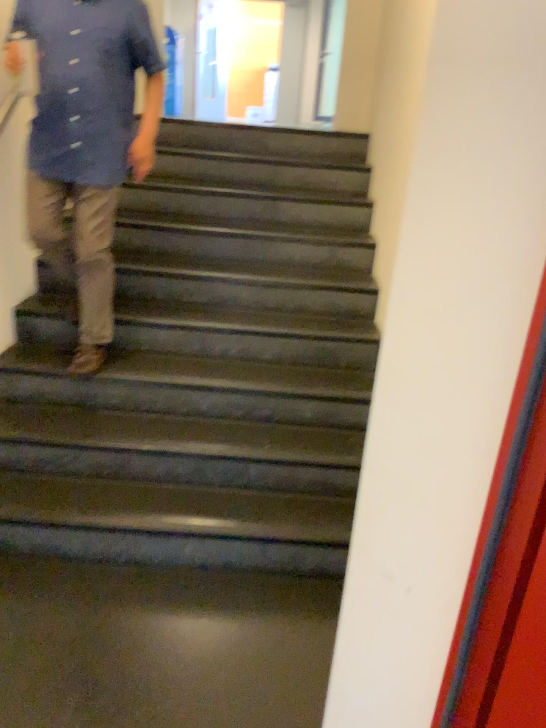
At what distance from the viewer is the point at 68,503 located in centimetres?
220

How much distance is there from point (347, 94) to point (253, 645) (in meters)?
3.59

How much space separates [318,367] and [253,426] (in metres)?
0.41

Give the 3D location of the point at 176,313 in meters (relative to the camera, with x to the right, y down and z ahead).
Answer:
(-0.45, -0.21, 2.86)

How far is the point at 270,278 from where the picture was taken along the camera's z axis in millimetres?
2969

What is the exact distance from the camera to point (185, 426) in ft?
8.05

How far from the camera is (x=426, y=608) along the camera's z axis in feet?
2.86

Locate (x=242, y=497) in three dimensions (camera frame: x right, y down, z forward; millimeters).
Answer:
(-117, 547, 2324)

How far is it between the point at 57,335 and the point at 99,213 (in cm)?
63

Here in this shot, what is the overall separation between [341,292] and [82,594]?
5.61 ft

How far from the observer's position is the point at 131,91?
2.30 metres

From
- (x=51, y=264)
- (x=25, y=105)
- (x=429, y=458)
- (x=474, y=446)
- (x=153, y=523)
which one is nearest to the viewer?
(x=474, y=446)

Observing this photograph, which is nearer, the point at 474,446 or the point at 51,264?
the point at 474,446

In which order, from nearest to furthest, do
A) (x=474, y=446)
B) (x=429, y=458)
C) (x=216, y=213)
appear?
(x=474, y=446) < (x=429, y=458) < (x=216, y=213)

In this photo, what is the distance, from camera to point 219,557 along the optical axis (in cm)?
217

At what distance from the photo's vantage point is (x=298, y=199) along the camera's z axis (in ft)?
11.0

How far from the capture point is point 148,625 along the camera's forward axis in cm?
191

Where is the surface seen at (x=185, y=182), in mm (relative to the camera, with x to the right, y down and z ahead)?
(-491, -981, 3391)

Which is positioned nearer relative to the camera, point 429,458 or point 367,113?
point 429,458

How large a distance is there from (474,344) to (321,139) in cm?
328

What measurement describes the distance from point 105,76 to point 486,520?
2.09 meters

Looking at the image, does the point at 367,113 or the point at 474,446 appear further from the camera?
the point at 367,113

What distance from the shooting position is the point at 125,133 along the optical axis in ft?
7.54
